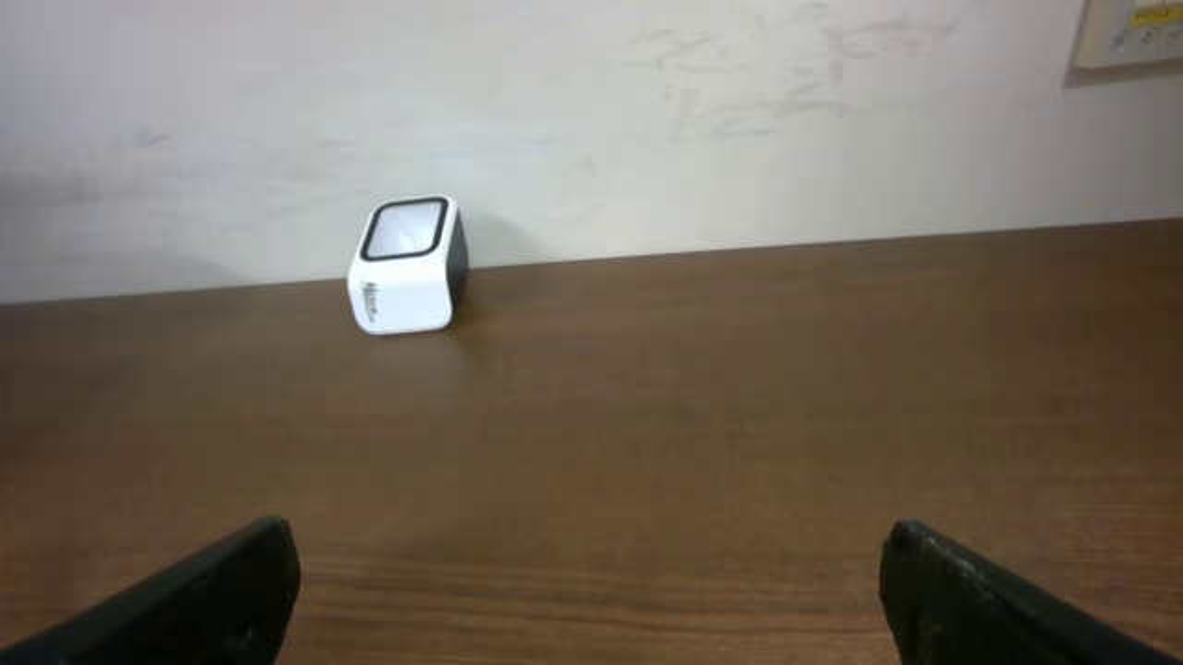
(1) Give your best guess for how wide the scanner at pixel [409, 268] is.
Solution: Side to side, the width of the scanner at pixel [409, 268] is about 10.5 centimeters.
